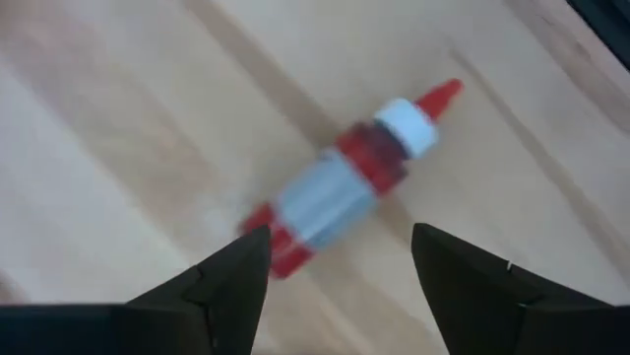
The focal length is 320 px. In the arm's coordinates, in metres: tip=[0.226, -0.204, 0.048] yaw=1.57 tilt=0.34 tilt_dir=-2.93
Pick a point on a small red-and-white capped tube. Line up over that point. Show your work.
Small red-and-white capped tube: pixel (345, 182)
Going straight down, the gripper lands at: (345, 222)
Error right in the picture ≈ -0.001 m
Error up in the picture ≈ 0.017 m
Picture right, in the arm's axes = (cos(yaw), sin(yaw)) = (cos(1.57), sin(1.57)) = (0.001, 1.000)
Picture up, in the arm's axes = (-sin(yaw), cos(yaw)) = (-1.000, 0.001)
Move = error right × picture right + error up × picture up = -0.001 × (0.001, 1.000) + 0.017 × (-1.000, 0.001) = (-0.017, -0.001) m
Target = tip + move = (0.226, -0.204) + (-0.017, -0.001) = (0.209, -0.205) m
Length of the move = √((-0.017)² + (-0.001)²) = 0.017 m
Lined up to begin with (within 0.02 m)? 0.017 < 0.02, so yes
